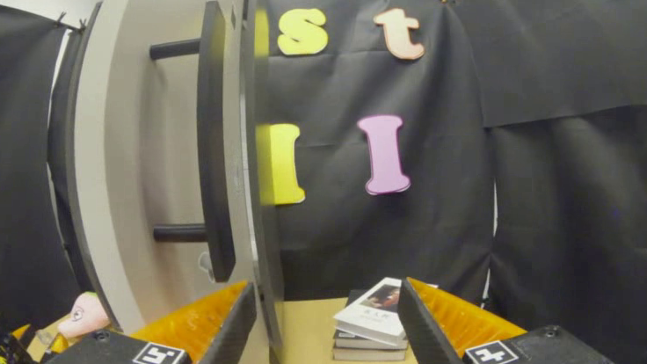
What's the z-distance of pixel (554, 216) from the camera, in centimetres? About 60.0 cm
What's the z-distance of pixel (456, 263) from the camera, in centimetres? About 84.6 cm
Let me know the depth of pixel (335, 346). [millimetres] About 474 mm
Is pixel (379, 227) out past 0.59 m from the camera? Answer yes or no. Yes
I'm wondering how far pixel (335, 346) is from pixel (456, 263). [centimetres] About 57.3 cm
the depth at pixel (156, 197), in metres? About 0.113 m
